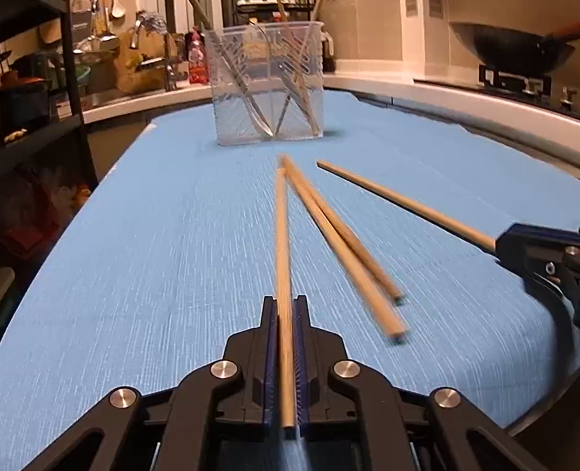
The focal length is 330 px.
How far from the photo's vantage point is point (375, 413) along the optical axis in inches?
2.53

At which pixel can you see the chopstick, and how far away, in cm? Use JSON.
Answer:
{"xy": [282, 250], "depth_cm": 17.9}

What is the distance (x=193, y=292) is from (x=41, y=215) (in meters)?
0.750

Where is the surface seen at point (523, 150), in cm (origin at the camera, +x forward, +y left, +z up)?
(38.3, -35.1, 12.4)

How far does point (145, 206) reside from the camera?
0.246m

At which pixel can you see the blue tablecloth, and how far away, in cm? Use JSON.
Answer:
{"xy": [158, 261], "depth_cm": 17.5}

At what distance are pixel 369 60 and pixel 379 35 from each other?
0.123 meters

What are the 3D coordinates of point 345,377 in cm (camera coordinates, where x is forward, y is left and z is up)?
(7.7, -1.4, -3.6)

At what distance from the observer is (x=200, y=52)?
1269 mm

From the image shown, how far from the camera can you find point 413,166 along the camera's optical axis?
29.5 cm

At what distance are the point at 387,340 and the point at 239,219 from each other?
132 millimetres

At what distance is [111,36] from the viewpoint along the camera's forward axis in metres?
1.116

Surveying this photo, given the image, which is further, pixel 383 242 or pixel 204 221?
pixel 204 221

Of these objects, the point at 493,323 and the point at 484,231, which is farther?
the point at 484,231

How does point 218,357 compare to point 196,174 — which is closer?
point 218,357

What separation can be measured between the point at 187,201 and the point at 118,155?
2.845 ft

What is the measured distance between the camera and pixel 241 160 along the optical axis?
34.2 centimetres

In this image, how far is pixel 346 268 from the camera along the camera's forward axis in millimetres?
162

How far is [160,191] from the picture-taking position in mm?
276
